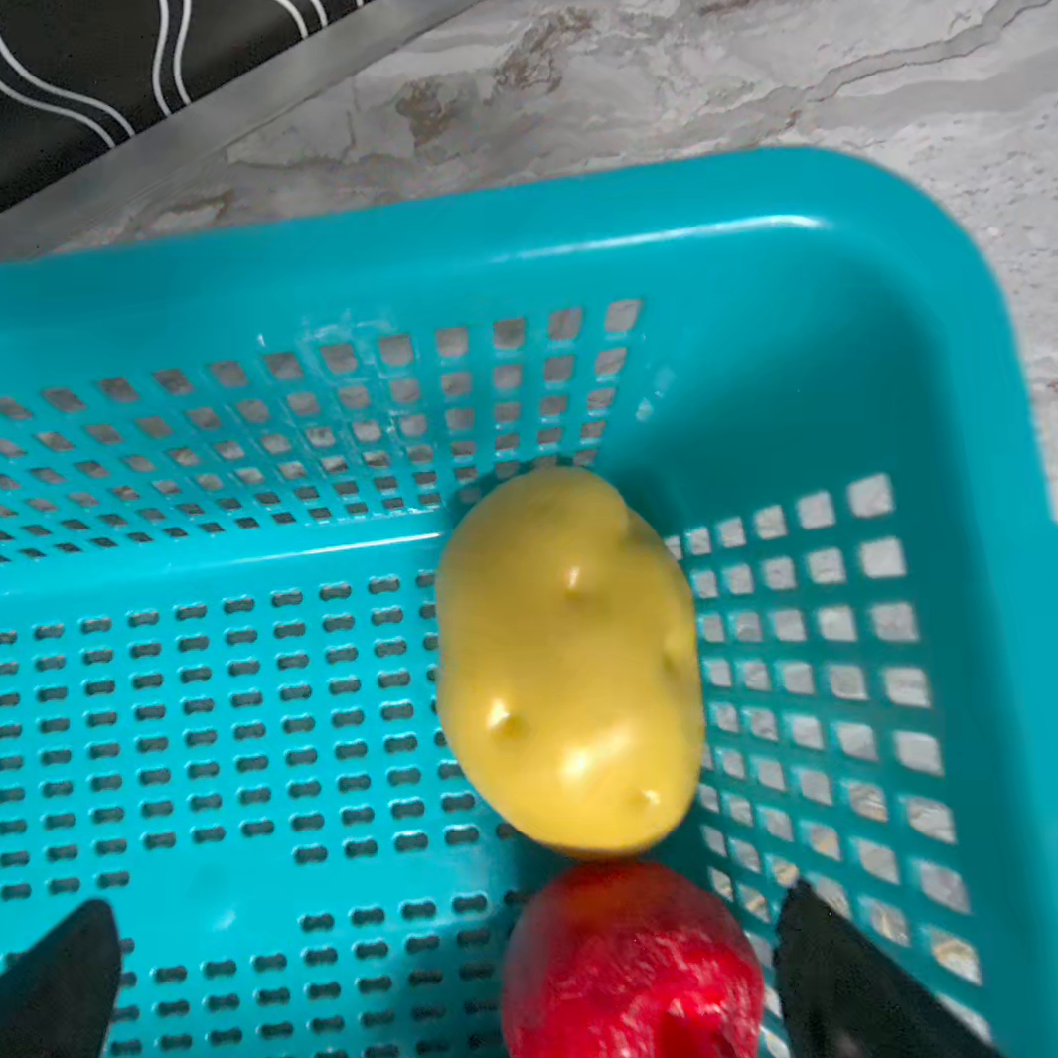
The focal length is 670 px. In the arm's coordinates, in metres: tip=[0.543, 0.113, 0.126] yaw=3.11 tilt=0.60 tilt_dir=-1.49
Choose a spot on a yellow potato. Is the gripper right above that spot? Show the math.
Yellow potato: at (562, 660)
Going straight down, the gripper lands at: (471, 783)
Gap right in the image: about 0.023 m
Gap up in the image: about 0.035 m
Image right, in the arm's axes = (cos(yaw), sin(yaw)) = (cos(3.11), sin(3.11)) = (-1.000, 0.032)
Image up, in the arm's axes = (-sin(yaw), cos(yaw)) = (-0.032, -1.000)
Move = gap right * image right + gap up * image up = 0.023 * (-1.000, 0.032) + 0.035 * (-0.032, -1.000) = (-0.024, -0.034) m
Target = tip + move = (0.543, 0.113) + (-0.024, -0.034) = (0.519, 0.079) m
Distance to move = sqrt((-0.024)^2 + (-0.034)^2) = 0.042 m
Lined up (within 0.02 m)? 0.042 >= 0.02, so no
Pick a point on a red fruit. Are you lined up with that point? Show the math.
Red fruit: at (630, 1009)
Going straight down, the gripper lands at: (471, 783)
Gap right in the image: about 0.036 m
Gap up in the image: about -0.036 m
Image right, in the arm's axes = (cos(yaw), sin(yaw)) = (cos(3.11), sin(3.11)) = (-1.000, 0.032)
Image up, in the arm's axes = (-sin(yaw), cos(yaw)) = (-0.032, -1.000)
Move = gap right * image right + gap up * image up = 0.036 * (-1.000, 0.032) + (-0.036) * (-0.032, -1.000) = (-0.035, 0.037) m
Target = tip + move = (0.543, 0.113) + (-0.035, 0.037) = (0.508, 0.150) m
Distance to move = sqrt((-0.035)^2 + 0.037^2) = 0.051 m
Lined up (within 0.02 m)? 0.051 >= 0.02, so no
